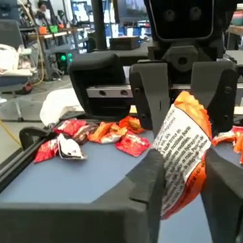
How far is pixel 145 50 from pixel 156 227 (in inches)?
38.24

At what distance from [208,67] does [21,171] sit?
0.455 meters

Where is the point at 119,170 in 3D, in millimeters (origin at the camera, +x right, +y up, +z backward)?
(-2, -99, -450)

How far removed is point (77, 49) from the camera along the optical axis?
5157 mm

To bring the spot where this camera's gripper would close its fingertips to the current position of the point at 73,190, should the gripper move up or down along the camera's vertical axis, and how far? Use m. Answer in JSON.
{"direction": "down", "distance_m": 0.105}

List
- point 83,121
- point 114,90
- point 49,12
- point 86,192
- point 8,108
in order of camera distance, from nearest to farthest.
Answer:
point 114,90 < point 86,192 < point 83,121 < point 8,108 < point 49,12

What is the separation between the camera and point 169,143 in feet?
0.313

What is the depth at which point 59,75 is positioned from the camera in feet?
15.231

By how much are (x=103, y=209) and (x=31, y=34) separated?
175.08 inches

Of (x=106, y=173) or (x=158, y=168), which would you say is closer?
(x=158, y=168)

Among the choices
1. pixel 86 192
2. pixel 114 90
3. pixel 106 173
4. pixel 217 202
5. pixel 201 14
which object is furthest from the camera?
pixel 106 173

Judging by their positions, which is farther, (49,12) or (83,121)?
(49,12)

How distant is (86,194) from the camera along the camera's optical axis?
1.308 ft

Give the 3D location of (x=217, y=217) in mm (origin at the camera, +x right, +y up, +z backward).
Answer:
(34, -34, -72)

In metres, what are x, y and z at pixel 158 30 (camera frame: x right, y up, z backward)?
(0.029, 0.069, -0.164)

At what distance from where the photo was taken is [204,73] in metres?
0.137

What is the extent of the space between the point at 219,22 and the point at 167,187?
0.408ft

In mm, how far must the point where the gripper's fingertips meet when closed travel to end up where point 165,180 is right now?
16

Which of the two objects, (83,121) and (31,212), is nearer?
(31,212)

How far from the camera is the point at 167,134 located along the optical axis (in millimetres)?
97

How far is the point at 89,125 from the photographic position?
0.608 m

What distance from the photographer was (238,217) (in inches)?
2.19

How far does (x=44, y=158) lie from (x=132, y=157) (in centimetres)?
19.3

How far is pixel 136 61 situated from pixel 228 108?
0.836m

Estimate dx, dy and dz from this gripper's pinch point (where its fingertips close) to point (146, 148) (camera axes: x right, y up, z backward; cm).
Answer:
(3.0, -4.1, -39.5)

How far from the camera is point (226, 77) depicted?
0.135 meters

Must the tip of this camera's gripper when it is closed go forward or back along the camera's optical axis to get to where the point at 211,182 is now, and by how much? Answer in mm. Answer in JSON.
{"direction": "back", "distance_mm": 29}
